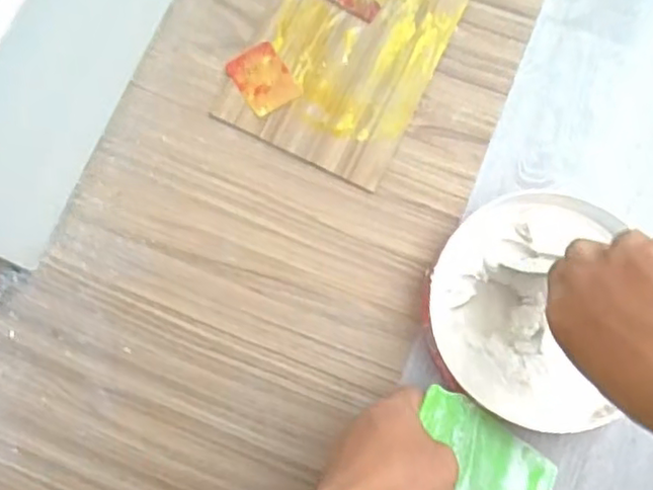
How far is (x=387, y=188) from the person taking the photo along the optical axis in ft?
1.803

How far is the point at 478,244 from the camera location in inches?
20.37

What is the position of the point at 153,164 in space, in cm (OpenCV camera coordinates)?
(-14.1, -6.6, 54.6)

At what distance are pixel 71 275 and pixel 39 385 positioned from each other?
0.086 meters

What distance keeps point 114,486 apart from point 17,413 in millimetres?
92

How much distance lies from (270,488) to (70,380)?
172mm

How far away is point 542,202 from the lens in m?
0.519

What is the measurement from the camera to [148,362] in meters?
0.516

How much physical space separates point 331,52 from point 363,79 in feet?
0.121

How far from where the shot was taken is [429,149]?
0.560 metres

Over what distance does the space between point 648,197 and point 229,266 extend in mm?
347

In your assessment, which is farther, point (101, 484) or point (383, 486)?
point (101, 484)

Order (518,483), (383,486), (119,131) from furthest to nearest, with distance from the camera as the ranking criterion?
(119,131), (518,483), (383,486)

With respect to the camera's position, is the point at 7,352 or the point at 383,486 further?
the point at 7,352

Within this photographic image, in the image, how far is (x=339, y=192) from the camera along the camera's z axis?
1.791 ft

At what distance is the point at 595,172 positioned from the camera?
56.1cm

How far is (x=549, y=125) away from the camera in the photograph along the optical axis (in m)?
0.569

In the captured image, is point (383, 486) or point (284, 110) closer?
point (383, 486)

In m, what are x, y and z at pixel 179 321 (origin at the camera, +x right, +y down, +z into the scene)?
(-0.115, 0.060, 0.525)

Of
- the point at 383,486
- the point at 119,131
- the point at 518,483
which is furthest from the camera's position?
the point at 119,131

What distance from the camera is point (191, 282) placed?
530mm

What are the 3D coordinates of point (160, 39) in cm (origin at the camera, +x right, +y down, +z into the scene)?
(-14.1, -17.4, 56.7)

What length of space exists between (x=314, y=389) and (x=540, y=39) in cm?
35.4
